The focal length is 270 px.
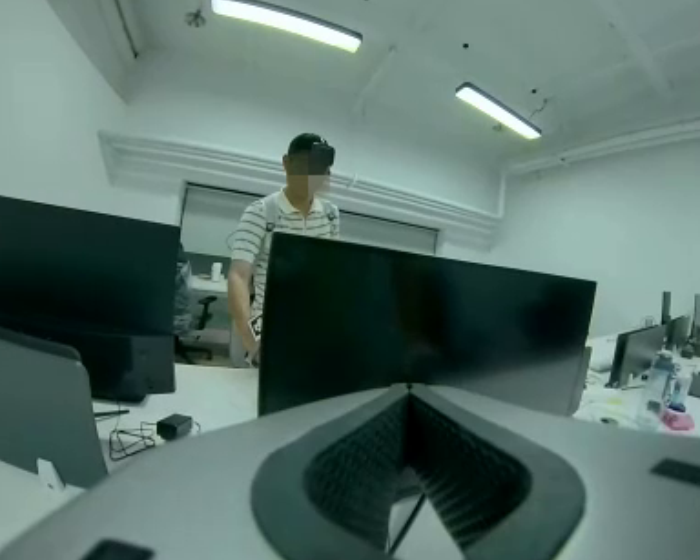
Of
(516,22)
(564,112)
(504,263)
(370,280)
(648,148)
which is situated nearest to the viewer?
(370,280)

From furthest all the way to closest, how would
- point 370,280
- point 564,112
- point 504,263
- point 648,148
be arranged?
1. point 504,263
2. point 564,112
3. point 648,148
4. point 370,280

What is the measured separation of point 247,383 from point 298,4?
2.990m

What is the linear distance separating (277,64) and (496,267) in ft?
11.614

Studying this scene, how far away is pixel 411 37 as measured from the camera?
200.7 centimetres

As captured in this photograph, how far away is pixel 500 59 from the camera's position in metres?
2.004

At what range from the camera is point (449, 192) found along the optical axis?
3.595m

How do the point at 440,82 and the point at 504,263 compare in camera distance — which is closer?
the point at 440,82

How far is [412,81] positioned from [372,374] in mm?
3342

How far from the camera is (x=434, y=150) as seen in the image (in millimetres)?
3449

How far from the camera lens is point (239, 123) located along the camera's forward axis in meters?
2.839

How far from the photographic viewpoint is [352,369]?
32.7 cm

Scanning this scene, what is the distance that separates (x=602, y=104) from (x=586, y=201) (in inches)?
48.81

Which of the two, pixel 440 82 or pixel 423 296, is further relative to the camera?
pixel 440 82

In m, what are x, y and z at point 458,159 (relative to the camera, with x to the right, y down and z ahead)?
(1.551, -1.764, 3.559)

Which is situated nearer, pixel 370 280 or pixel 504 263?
pixel 370 280

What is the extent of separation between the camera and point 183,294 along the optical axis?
87.95 inches

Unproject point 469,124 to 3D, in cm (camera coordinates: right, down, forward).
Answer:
(159.4, -214.5, 318.3)

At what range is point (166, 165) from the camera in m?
2.807

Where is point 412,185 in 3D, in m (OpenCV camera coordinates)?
(0.816, -1.265, 3.446)

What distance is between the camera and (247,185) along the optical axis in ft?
10.426

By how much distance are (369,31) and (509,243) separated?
346.1 cm

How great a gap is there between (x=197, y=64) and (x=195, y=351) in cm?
325.7
